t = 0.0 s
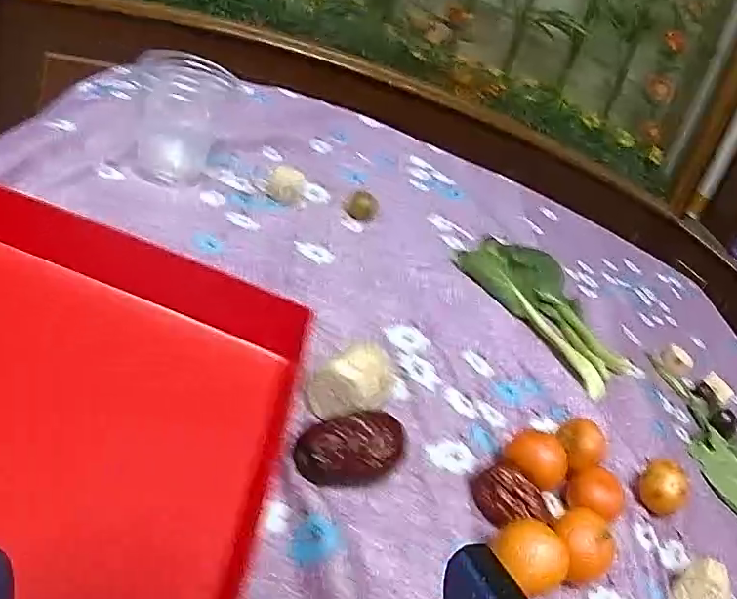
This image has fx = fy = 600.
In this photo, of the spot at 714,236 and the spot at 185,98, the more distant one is the spot at 714,236.
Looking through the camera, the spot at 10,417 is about 197 mm away.
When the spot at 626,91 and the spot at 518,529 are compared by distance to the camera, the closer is the spot at 518,529.
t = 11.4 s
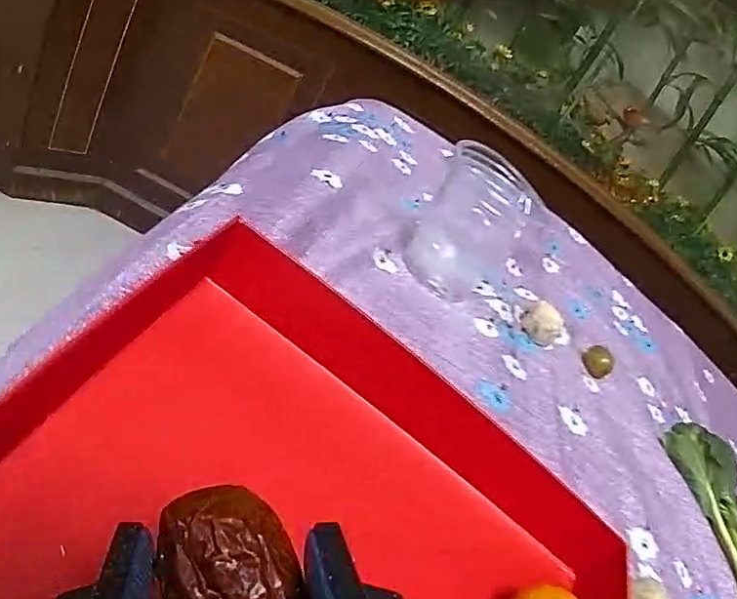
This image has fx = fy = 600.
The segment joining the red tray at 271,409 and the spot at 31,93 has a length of 1336 mm.
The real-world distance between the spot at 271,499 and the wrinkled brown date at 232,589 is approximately 92 mm.
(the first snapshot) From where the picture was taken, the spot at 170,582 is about 176 mm away.
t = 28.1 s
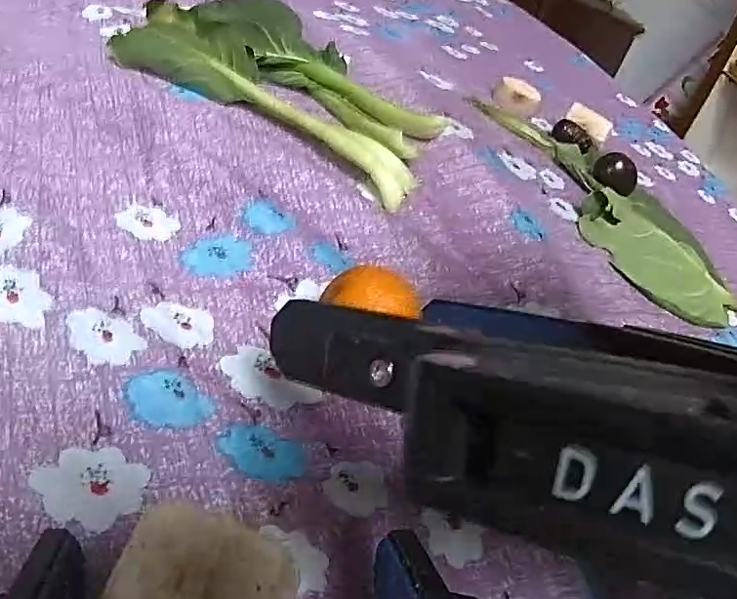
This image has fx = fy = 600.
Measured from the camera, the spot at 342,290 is 156 mm away.
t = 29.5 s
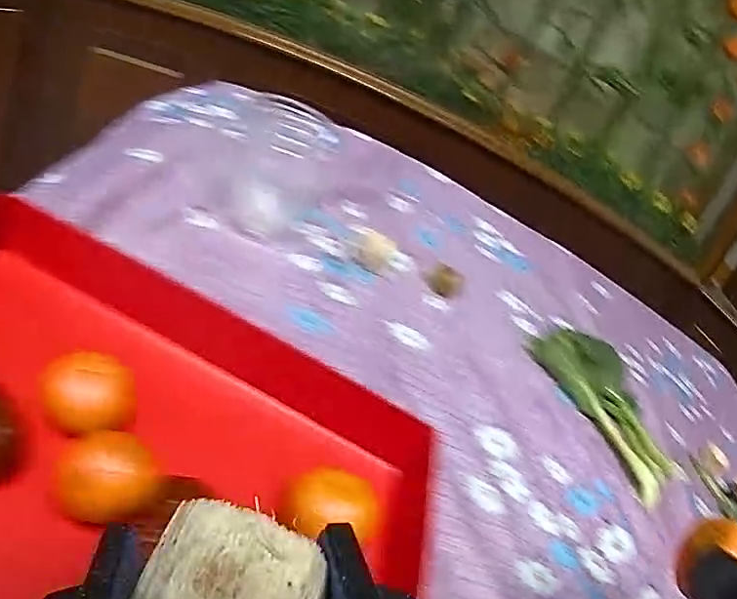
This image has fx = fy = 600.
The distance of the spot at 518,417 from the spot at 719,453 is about 306 mm.
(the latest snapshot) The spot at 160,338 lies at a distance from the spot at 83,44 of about 1242 mm.
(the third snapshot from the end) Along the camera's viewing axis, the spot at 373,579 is 192 mm out.
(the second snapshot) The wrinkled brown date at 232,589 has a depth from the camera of 99 mm.
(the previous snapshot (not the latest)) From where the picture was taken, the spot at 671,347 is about 135 mm away.
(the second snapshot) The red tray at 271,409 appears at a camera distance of 219 mm.
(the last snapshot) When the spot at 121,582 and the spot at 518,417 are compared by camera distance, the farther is the spot at 518,417.
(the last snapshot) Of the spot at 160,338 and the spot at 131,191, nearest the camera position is the spot at 160,338.
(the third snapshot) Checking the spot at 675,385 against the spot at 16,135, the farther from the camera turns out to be the spot at 16,135.
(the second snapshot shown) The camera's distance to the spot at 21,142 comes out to 1270 mm.
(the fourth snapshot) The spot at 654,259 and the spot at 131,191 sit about 1444 mm from each other.
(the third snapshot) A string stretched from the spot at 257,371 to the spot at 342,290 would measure 32 mm.
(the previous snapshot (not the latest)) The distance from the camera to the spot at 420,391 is 75 mm.
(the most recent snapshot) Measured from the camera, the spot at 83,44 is 1197 mm away.
